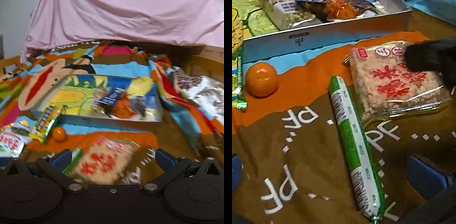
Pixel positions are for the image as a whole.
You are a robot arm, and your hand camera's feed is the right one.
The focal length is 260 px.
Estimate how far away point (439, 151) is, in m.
0.18
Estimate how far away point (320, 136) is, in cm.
19.8
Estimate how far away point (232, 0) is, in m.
0.41
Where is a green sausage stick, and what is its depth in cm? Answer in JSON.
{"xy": [356, 147], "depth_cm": 17.6}
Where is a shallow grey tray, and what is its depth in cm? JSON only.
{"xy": [344, 32], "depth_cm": 31.5}
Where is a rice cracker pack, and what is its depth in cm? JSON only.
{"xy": [396, 81], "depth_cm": 22.4}
